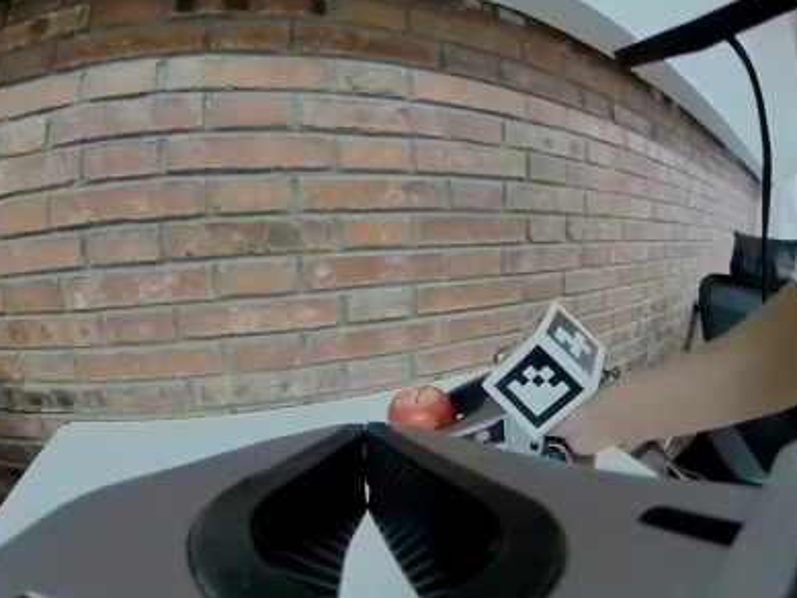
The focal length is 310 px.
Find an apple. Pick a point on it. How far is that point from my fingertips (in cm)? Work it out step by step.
Where the fingertips would meet: at (386, 426), depth ≈ 11.0 cm
Apple: at (423, 408), depth ≈ 30.8 cm
Forward = object depth - fingertip depth = 30.8 - 11.0 = 19.8 cm
Right of the fingertips ≈ 5.3 cm
Down from the fingertips ≈ 7.7 cm
Straight-line distance = √(forward² + right² + down²) = √(19.8² + 5.3² + 7.7²) = 21.9 cm
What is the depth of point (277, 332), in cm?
45.2
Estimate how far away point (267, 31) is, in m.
0.35
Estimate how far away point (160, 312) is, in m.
0.39
